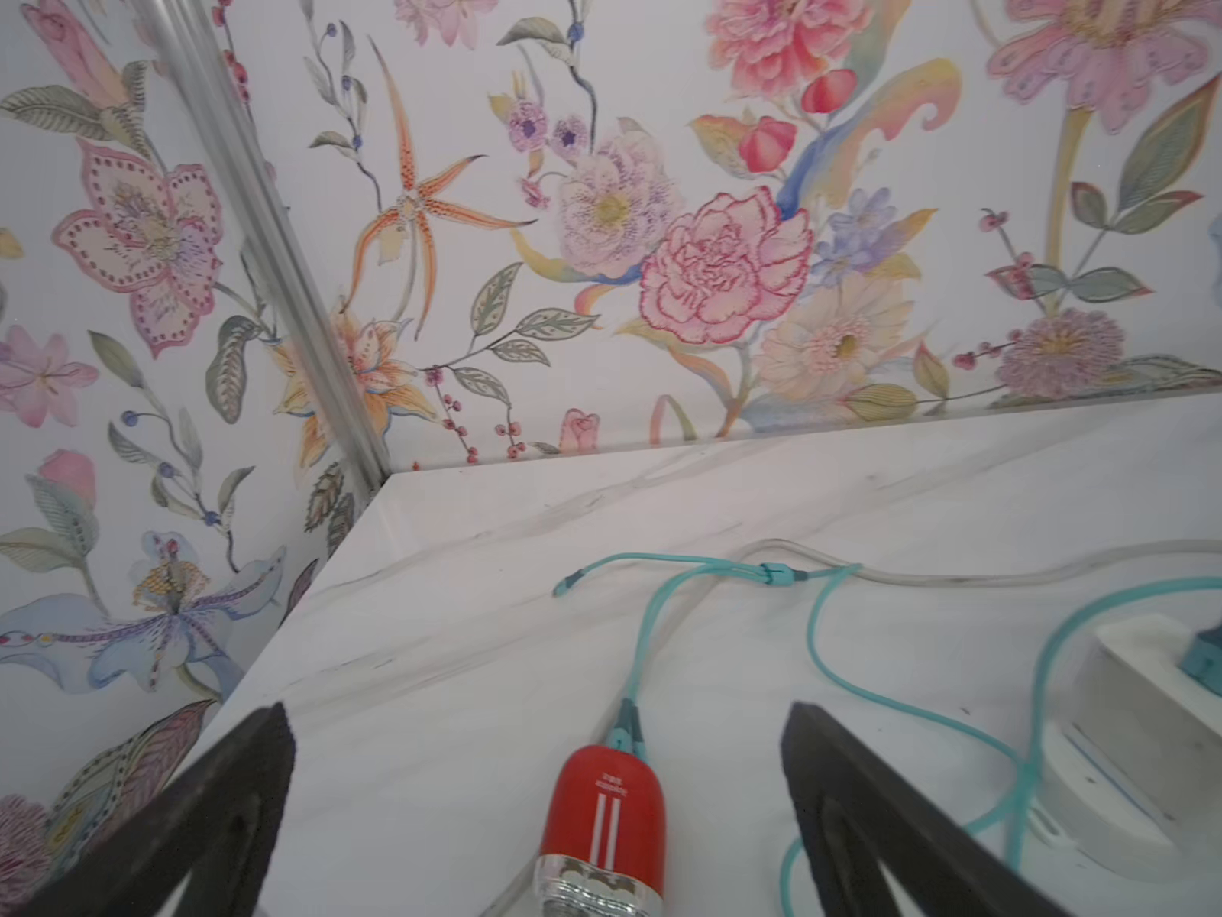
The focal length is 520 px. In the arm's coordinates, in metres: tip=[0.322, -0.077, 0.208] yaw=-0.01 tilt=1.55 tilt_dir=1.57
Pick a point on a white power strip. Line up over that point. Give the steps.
White power strip: pixel (1122, 826)
Where the gripper would land: below the image
Error right in the image ≈ 0.194 m
Error up in the image ≈ 0.052 m
Image right, in the arm's axes = (cos(yaw), sin(yaw)) = (cos(-0.01), sin(-0.01)) = (1.000, -0.010)
Image up, in the arm's axes = (-sin(yaw), cos(yaw)) = (0.010, 1.000)
Move = error right × image right + error up × image up = 0.194 × (1.000, -0.010) + 0.052 × (0.010, 1.000) = (0.195, 0.050) m
Target = tip + move = (0.322, -0.077) + (0.195, 0.050) = (0.517, -0.027) m
Distance to move = √(0.195² + 0.050²) = 0.201 m
Lined up to begin with (within 0.02 m)? 0.201 ≥ 0.02, so no
